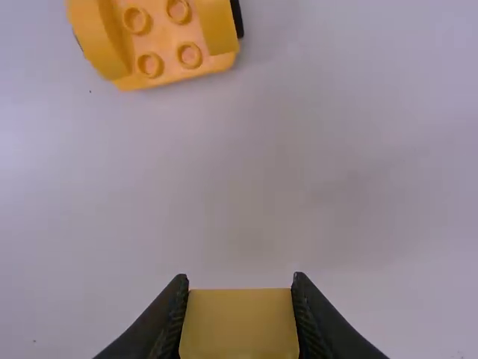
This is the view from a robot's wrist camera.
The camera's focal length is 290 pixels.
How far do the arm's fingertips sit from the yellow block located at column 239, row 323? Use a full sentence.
Right now, the yellow block located at column 239, row 323 is 1.3 cm from the gripper tips.
